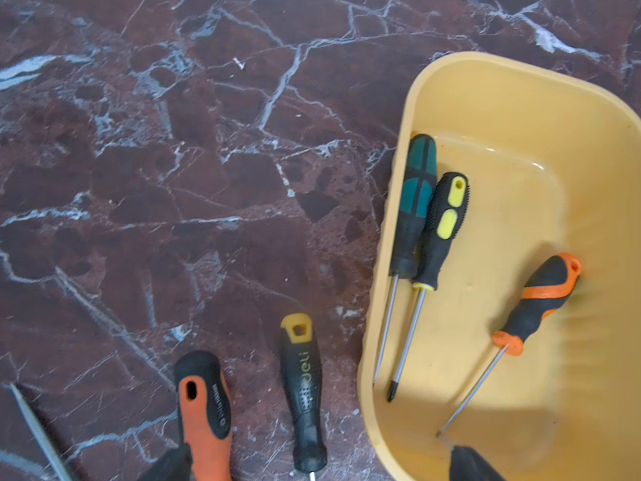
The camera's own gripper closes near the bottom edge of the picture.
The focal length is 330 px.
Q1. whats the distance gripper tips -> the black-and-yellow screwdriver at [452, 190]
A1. roughly 19.4cm

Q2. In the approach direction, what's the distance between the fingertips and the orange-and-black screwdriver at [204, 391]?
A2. roughly 7.6cm

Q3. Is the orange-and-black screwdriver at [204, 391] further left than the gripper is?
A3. yep

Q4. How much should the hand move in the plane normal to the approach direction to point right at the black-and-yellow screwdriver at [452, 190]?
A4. right: 9.3cm, up: 3.5cm

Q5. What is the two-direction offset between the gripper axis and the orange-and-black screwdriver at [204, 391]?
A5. left: 6.4cm, down: 4.9cm

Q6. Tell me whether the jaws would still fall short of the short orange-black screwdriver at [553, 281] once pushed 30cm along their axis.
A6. nope

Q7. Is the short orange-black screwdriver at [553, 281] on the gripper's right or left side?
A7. right

